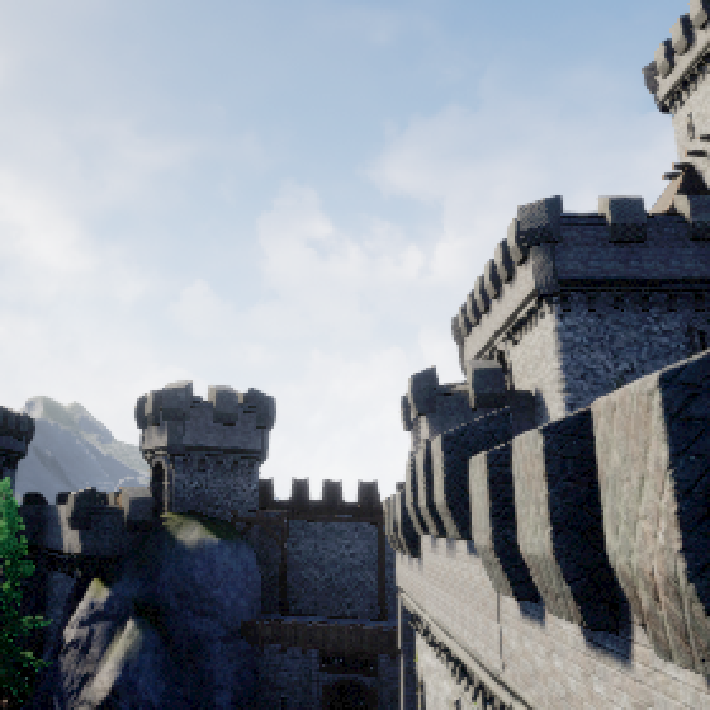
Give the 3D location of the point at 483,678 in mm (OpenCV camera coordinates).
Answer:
(1995, 5459, 15594)

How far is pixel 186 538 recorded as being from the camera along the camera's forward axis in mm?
42092

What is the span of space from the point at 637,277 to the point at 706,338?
3.34m

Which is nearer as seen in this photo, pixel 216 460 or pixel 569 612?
pixel 569 612

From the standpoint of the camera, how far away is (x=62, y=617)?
144 feet

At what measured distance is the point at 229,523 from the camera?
44.3m

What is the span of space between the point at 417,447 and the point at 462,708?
82.2 feet

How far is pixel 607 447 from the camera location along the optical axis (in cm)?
659

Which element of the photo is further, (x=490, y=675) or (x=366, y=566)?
(x=366, y=566)

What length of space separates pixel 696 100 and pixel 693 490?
50814mm

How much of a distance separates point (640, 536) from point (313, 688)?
120 feet

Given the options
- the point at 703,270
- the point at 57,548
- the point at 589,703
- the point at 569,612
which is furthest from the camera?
the point at 57,548

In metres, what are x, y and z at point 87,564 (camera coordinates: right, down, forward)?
(-14.39, 11.10, 42.98)

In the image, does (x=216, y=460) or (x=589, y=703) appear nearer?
(x=589, y=703)

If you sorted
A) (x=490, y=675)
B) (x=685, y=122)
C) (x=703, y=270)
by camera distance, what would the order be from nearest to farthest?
(x=490, y=675)
(x=703, y=270)
(x=685, y=122)

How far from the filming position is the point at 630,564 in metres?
6.27

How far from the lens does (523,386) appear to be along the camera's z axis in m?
41.2

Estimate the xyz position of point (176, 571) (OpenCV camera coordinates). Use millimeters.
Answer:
(-9110, 10667, 41055)

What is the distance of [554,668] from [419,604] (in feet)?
48.4

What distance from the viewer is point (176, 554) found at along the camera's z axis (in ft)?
137

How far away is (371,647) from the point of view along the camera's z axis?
132ft

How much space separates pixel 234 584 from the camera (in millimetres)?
41186

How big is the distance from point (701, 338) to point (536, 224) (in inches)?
295
